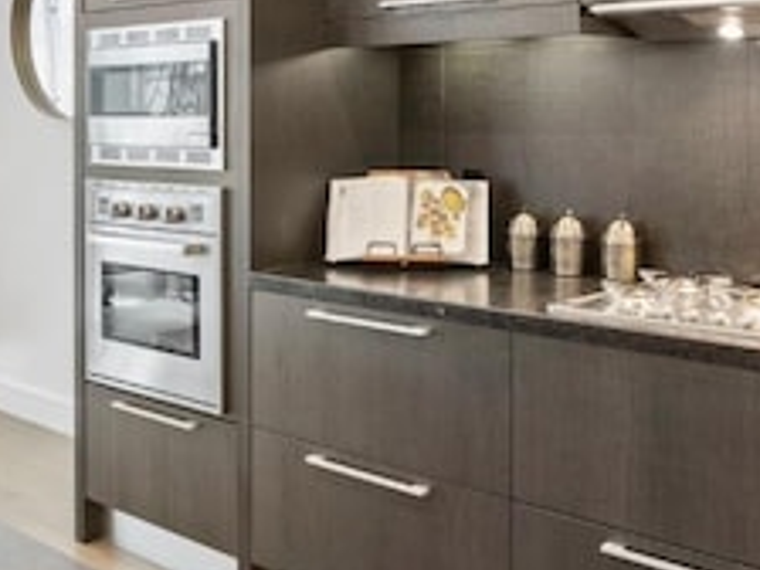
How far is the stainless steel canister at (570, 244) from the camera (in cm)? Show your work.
Edges: (567, 210), (567, 278)
Actual size ≈ 17.1 cm
Size in pixels = 278 - 210 = 68 px
Focal length ≈ 1110 px
Distance = focal length × actual size / size in pixels = 1110 × 17.1 / 68 = 279.1 cm
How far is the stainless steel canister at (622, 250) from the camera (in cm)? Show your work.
Edges: (620, 215), (620, 284)
Actual size ≈ 16.7 cm
Size in pixels = 284 - 215 = 69 px
Distance = focal length × actual size / size in pixels = 1110 × 16.7 / 69 = 268.7 cm
